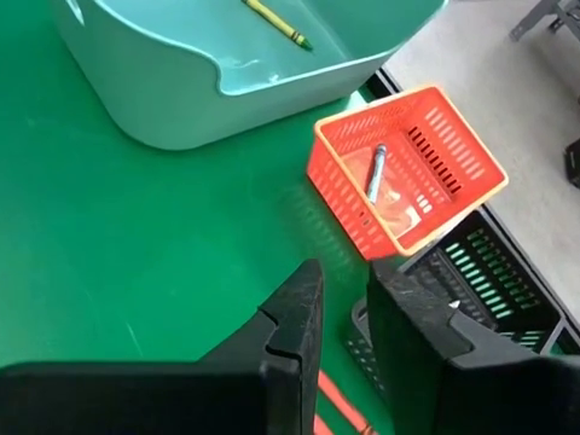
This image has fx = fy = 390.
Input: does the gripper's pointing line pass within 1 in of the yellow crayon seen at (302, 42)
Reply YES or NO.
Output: NO
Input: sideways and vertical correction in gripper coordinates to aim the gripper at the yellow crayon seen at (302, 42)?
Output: left 0.9 in, up 3.0 in
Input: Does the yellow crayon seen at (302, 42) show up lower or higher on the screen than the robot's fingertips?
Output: higher
